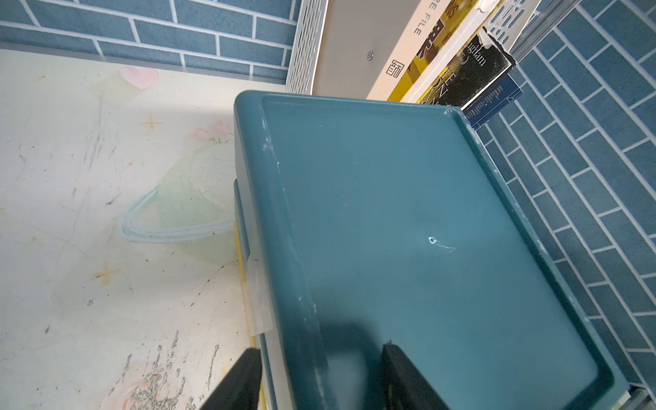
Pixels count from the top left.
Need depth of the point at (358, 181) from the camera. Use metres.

around 0.131 m

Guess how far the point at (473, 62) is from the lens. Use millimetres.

around 338 mm

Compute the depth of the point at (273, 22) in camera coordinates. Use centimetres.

around 42.2 cm

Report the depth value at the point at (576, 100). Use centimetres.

around 52.2 cm

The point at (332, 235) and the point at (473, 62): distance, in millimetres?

around 388 mm

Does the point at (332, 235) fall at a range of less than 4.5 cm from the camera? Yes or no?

no

